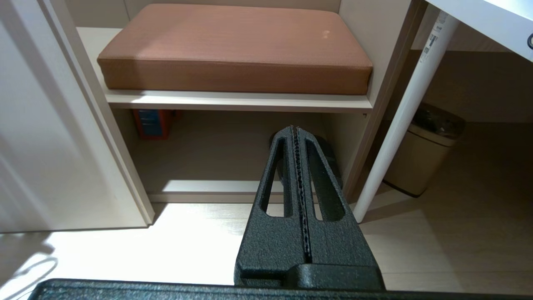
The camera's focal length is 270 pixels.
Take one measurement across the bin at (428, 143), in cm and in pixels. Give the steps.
Real size ≈ 32.4 cm
Edge pixels: (404, 192), (445, 111)
Size in the image = √((445 − 404)² + (192 − 111)²) = 91 px
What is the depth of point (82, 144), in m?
0.63
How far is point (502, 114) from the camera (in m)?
1.36
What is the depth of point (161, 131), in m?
1.05
